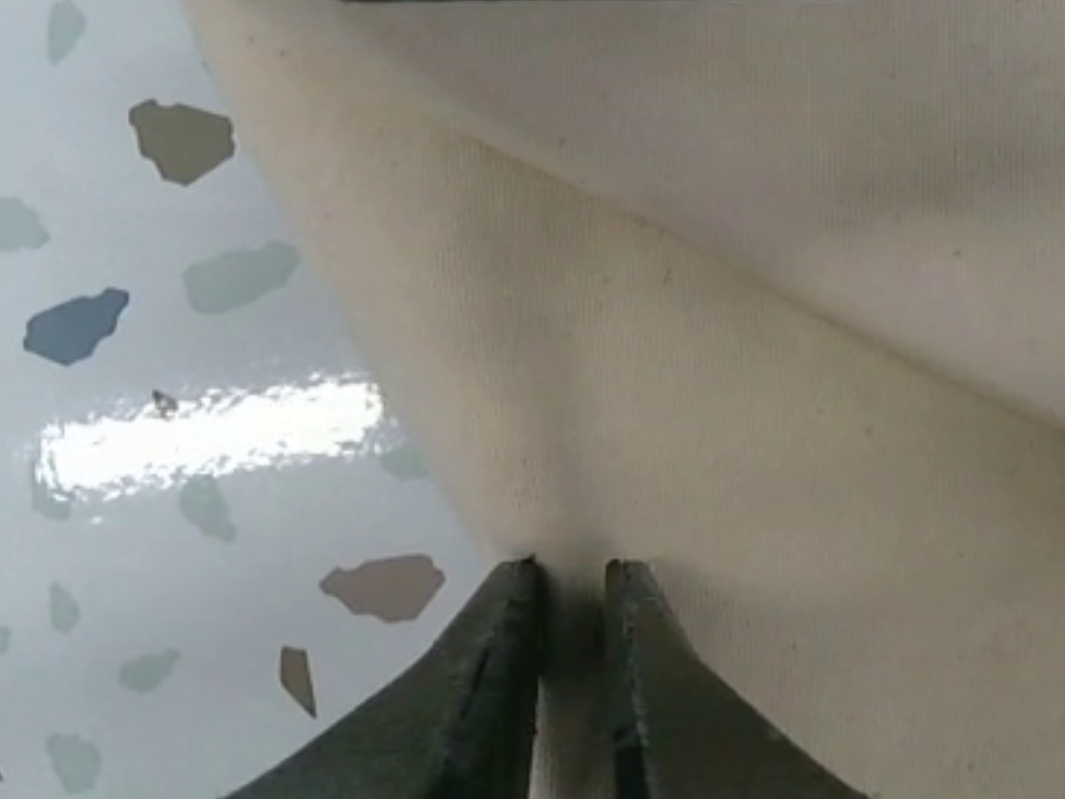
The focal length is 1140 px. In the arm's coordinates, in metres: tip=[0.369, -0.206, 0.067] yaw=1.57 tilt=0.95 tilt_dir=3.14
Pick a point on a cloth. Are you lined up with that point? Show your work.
Cloth: at (1040, 297)
Where the gripper would land, going straight down: (581, 573)
Offset right in the picture ≈ 0.064 m
Offset up in the picture ≈ 0.039 m
Picture right, in the arm's axes = (cos(yaw), sin(yaw)) = (cos(1.57), sin(1.57)) = (0.001, 1.000)
Picture up, in the arm's axes = (-sin(yaw), cos(yaw)) = (-1.000, 0.001)
Move = offset right × picture right + offset up × picture up = 0.064 × (0.001, 1.000) + 0.039 × (-1.000, 0.001) = (-0.039, 0.064) m
New position = tip + move = (0.369, -0.206) + (-0.039, 0.064) = (0.330, -0.142) m
Length of the move = √((-0.039)² + 0.064²) = 0.075 m
Lined up (within 0.02 m)? 0.075 ≥ 0.02, so no
